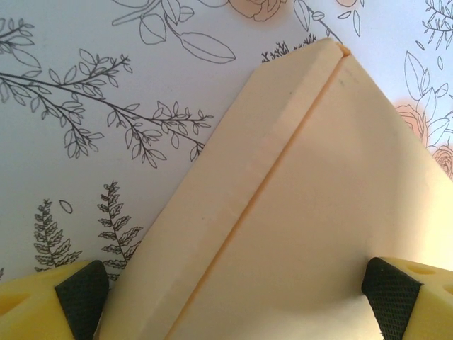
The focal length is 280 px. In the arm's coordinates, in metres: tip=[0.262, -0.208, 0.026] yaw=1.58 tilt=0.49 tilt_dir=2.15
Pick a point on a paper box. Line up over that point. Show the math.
Paper box: at (312, 182)
Spot straight below the gripper: (234, 271)
Error right in the picture ≈ 0.018 m
Error up in the picture ≈ 0.032 m
Picture right, in the arm's axes = (cos(yaw), sin(yaw)) = (cos(1.58), sin(1.58)) = (-0.009, 1.000)
Picture up, in the arm's axes = (-sin(yaw), cos(yaw)) = (-1.000, -0.009)
Move = error right * picture right + error up * picture up = 0.018 * (-0.009, 1.000) + 0.032 * (-1.000, -0.009) = (-0.032, 0.018) m
Target = tip + move = (0.262, -0.208) + (-0.032, 0.018) = (0.230, -0.190) m
Length of the move = sqrt((-0.032)^2 + 0.018^2) = 0.037 m
Lined up already (within 0.02 m)? 0.037 >= 0.02, so no
